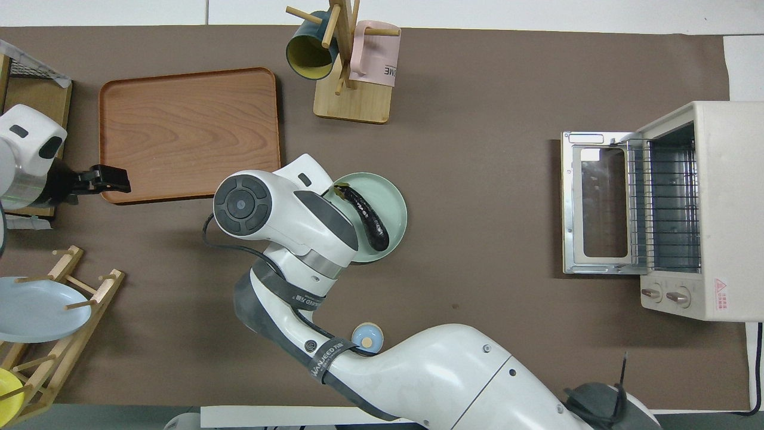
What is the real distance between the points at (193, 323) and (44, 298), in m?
0.279
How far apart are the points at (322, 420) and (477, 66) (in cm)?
80.4
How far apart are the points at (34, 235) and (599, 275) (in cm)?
116.9
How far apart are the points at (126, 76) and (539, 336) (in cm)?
103.1
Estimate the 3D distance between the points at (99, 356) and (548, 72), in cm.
109.7
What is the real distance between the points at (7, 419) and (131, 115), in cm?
59.8
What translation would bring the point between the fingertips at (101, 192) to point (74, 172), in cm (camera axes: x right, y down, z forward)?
3.5, -2.1, -10.8
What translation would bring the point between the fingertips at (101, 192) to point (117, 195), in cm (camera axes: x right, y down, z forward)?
-7.6, -0.1, 15.7
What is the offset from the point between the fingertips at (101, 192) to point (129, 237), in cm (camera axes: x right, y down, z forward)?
-4.9, 8.5, 15.4
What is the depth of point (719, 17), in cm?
89.3
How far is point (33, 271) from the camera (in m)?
0.842
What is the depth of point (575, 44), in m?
0.885
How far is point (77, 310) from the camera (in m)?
0.774
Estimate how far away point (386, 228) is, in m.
0.837
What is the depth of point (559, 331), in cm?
83.8
